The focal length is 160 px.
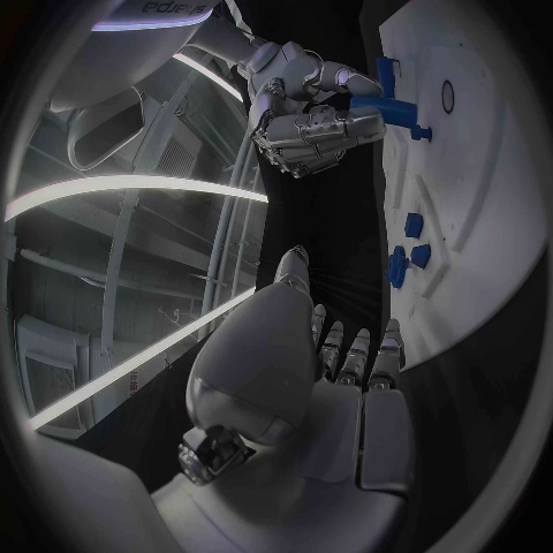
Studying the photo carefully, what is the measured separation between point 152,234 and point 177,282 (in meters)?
0.667

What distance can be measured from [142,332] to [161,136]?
2.247 meters

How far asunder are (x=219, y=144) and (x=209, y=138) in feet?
0.693

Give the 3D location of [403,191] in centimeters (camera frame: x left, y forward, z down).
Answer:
(-18.5, 17.3, -10.3)

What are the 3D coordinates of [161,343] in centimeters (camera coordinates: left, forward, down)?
(113.9, 123.1, 50.9)

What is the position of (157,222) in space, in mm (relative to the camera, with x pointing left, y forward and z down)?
(1601, 1657, -596)

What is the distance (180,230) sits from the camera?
6.367 ft

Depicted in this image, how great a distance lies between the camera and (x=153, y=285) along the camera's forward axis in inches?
68.69

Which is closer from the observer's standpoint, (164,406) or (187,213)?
(164,406)

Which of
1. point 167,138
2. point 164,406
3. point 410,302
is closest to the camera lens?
point 410,302

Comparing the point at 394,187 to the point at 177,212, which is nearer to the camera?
the point at 394,187

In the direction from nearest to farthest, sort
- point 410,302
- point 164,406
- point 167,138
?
point 410,302, point 164,406, point 167,138

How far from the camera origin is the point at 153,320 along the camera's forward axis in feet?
5.985

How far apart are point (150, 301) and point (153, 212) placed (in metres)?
0.981

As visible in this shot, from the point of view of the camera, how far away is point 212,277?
2122 mm

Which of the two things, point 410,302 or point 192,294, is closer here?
point 410,302

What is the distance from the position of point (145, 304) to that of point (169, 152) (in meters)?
1.760

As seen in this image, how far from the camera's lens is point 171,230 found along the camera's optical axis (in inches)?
72.06

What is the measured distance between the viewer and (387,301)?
0.925 feet

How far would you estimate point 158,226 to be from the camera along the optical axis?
5.498 ft

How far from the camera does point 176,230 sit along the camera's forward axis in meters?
1.897

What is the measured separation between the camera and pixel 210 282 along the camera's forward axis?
2.097 m

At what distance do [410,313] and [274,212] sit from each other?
1676mm
